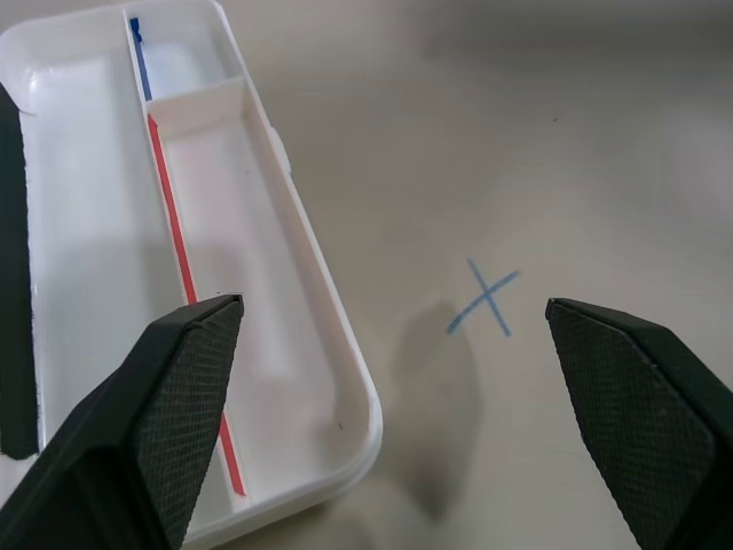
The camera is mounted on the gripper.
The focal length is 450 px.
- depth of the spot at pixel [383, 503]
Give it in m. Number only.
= 0.111
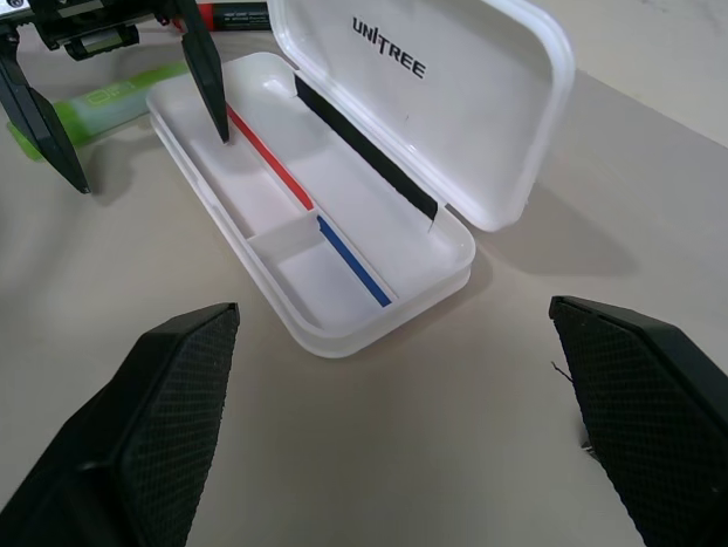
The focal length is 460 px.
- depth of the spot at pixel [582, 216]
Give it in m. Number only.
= 0.229
